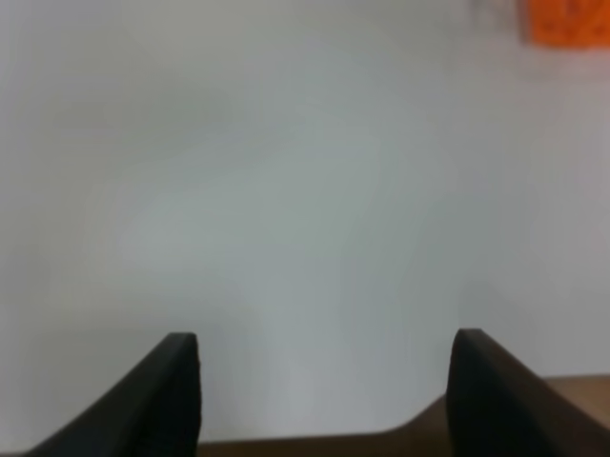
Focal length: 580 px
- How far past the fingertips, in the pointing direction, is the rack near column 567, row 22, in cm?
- 31.5 centimetres
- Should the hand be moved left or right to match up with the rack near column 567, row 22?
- right
